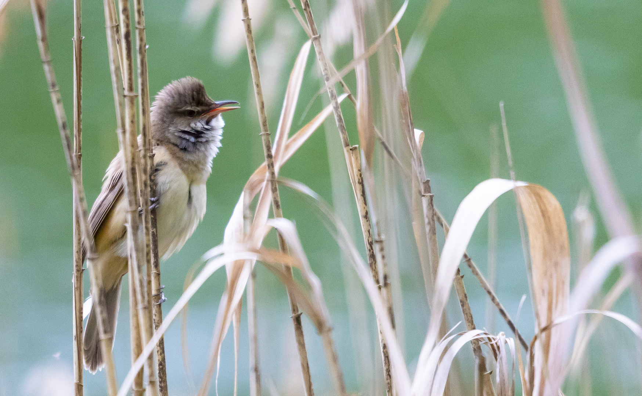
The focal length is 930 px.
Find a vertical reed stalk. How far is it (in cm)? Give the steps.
Location: (519, 212)
Edge pixels: (501, 101), (538, 327)
Apparent size = sqrt((538 - 501)^2 + (327 - 101)^2) = 229 px
True size ≈ 14.4 cm
Depth = focal length * true size / apparent size = 930 * 14.4 / 229 = 58.5 cm
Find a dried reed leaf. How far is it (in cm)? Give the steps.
Location: (363, 278)
Edge pixels: (292, 180), (410, 393)
Apparent size = sqrt((410 - 292)^2 + (393 - 180)^2) = 244 px
True size ≈ 12.5 cm
Depth = focal length * true size / apparent size = 930 * 12.5 / 244 = 47.6 cm
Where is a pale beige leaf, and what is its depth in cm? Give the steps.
Location: (290, 101)
Edge pixels: (275, 170), (308, 40)
Apparent size = sqrt((308 - 275)^2 + (170 - 40)^2) = 134 px
True size ≈ 8.6 cm
Depth = focal length * true size / apparent size = 930 * 8.6 / 134 = 59.7 cm
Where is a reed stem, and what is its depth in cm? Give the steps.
Location: (484, 285)
Edge pixels: (435, 211), (527, 350)
Apparent size = sqrt((527 - 435)^2 + (350 - 211)^2) = 167 px
True size ≈ 10.4 cm
Depth = focal length * true size / apparent size = 930 * 10.4 / 167 = 57.9 cm
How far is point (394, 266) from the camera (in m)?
0.562
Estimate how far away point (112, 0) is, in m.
0.546
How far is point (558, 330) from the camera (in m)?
0.490
